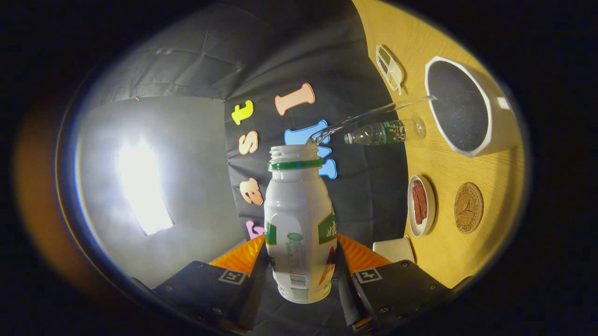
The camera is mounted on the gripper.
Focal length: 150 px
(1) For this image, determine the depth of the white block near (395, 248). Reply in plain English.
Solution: Maybe 0.385 m.
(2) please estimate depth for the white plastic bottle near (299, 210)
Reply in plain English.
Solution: The depth is 0.090 m.
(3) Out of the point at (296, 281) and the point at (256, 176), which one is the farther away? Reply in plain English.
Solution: The point at (256, 176) is further.
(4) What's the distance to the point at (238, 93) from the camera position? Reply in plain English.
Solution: Depth: 1.008 m.
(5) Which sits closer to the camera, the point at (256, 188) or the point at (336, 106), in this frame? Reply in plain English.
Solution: The point at (336, 106).
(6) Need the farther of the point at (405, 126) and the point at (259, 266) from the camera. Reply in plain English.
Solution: The point at (405, 126) is the more distant one.
